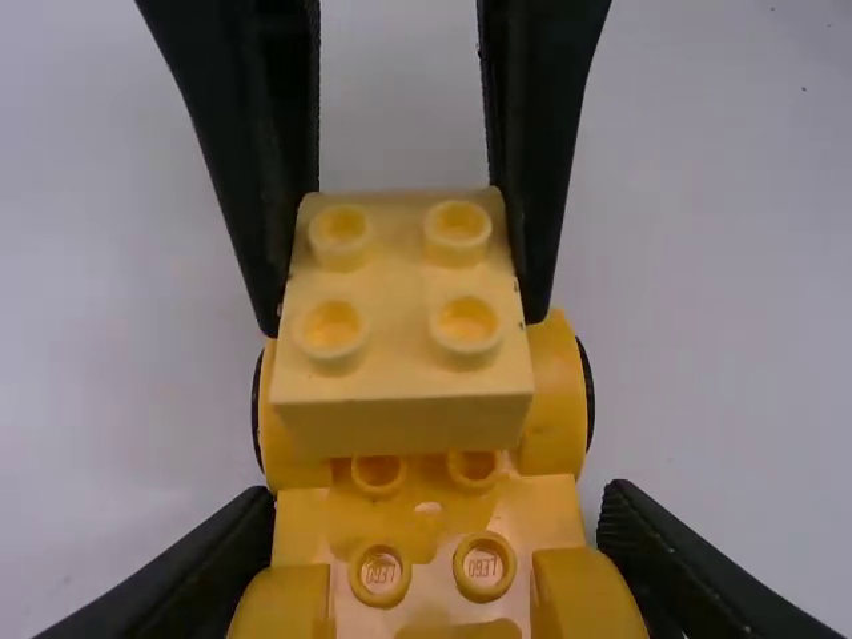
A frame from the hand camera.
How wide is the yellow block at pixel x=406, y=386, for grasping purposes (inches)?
approx. 1.2 inches
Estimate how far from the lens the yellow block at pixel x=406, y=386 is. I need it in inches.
approx. 2.5 inches
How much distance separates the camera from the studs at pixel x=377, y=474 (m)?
approx. 0.083 meters
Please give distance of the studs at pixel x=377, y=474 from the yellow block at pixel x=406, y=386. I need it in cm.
approx. 2.7 centimeters
